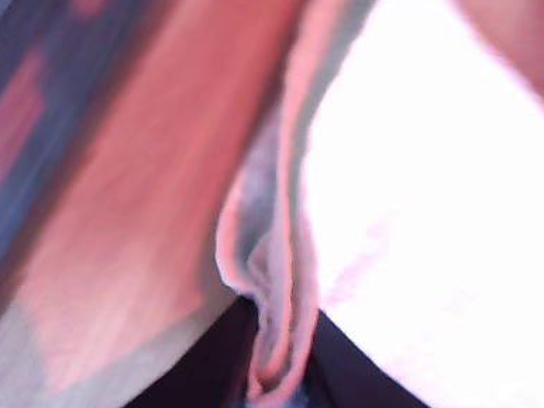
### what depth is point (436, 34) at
6.5 inches

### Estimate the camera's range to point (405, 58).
6.4 inches

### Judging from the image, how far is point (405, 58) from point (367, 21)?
0.5 inches

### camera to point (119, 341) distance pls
5.1 inches

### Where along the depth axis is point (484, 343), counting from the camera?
7.1 inches

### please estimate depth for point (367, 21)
6.2 inches

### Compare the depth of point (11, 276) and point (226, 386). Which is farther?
point (11, 276)

